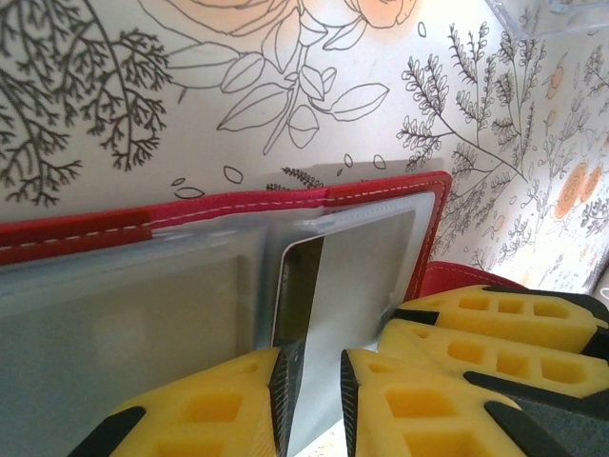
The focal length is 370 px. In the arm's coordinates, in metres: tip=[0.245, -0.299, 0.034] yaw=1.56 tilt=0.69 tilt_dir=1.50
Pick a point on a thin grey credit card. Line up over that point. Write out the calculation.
Thin grey credit card: at (357, 287)
Going straight down, the gripper lands at: (297, 348)
Gap right in the image ≈ 0.023 m
Gap up in the image ≈ 0.008 m
Image right, in the arm's axes = (cos(yaw), sin(yaw)) = (cos(1.56), sin(1.56)) = (0.011, 1.000)
Image up, in the arm's axes = (-sin(yaw), cos(yaw)) = (-1.000, 0.011)
Move = gap right * image right + gap up * image up = 0.023 * (0.011, 1.000) + 0.008 * (-1.000, 0.011) = (-0.008, 0.023) m
Goal = tip + move = (0.245, -0.299) + (-0.008, 0.023) = (0.237, -0.276) m
Length of the move = sqrt((-0.008)^2 + 0.023^2) = 0.024 m
Lined up before moving (within 0.02 m)? 0.024 >= 0.02, so no
